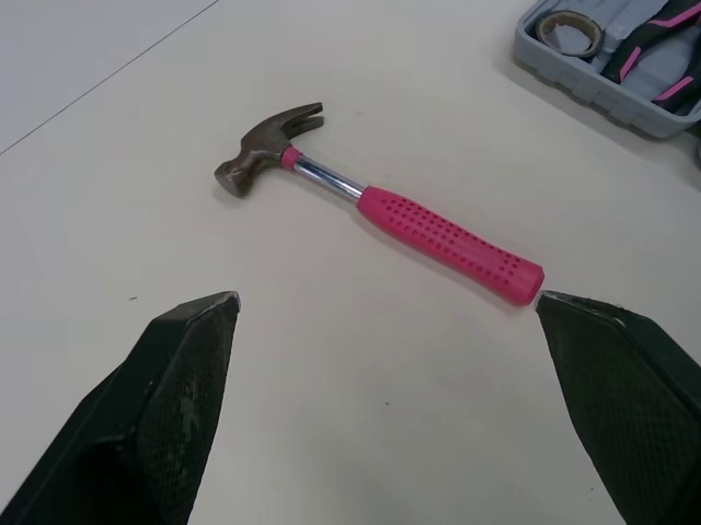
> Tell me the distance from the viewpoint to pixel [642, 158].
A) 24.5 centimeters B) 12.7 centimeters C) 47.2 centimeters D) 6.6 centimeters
A
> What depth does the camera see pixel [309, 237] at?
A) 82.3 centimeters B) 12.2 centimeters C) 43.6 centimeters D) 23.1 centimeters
D
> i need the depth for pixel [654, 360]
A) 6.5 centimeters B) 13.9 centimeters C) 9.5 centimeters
A
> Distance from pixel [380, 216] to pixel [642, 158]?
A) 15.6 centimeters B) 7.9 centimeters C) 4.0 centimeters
A
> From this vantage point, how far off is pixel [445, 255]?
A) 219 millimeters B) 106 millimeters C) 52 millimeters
A
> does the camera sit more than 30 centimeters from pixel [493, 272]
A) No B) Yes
A
